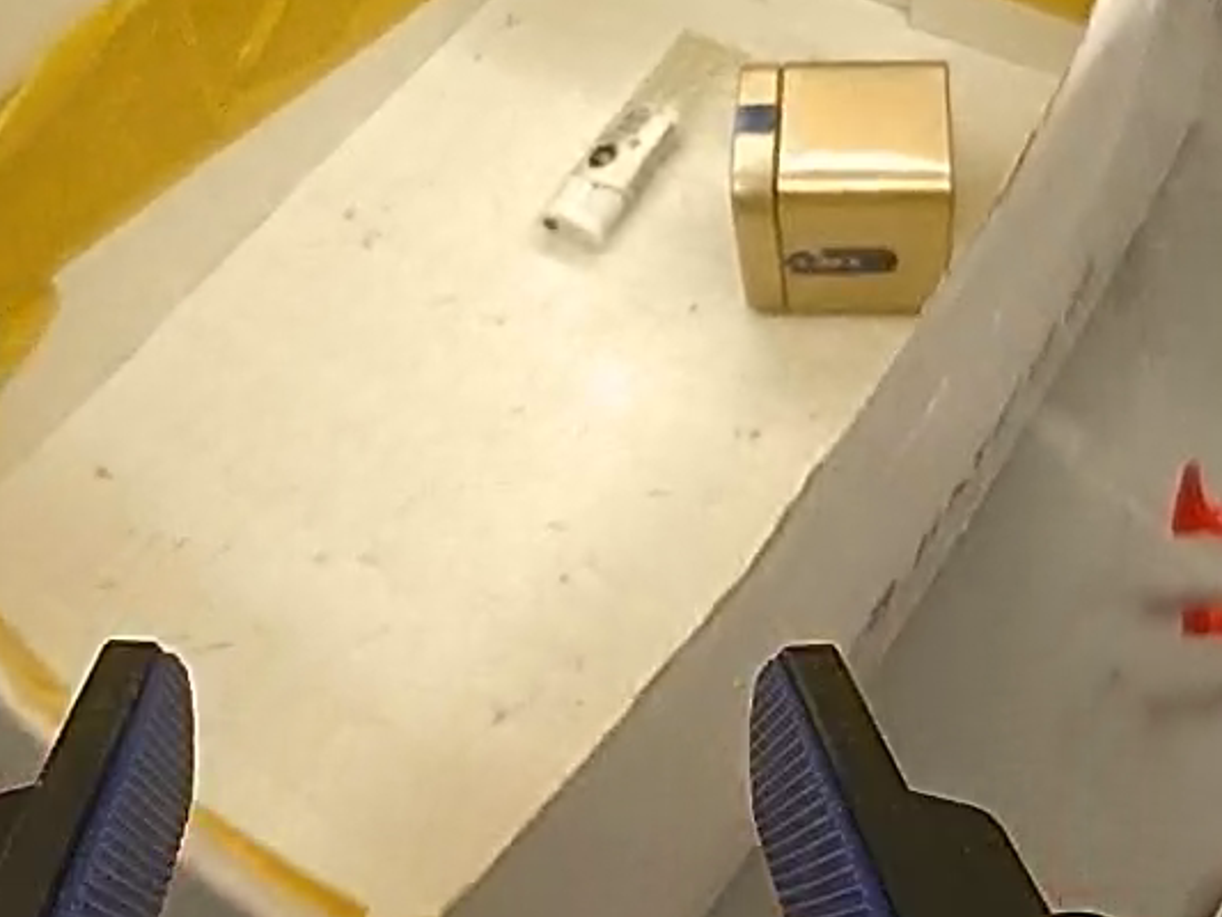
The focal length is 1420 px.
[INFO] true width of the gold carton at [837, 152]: 0.051 m
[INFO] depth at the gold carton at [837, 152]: 0.315 m
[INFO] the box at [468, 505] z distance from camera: 0.337 m
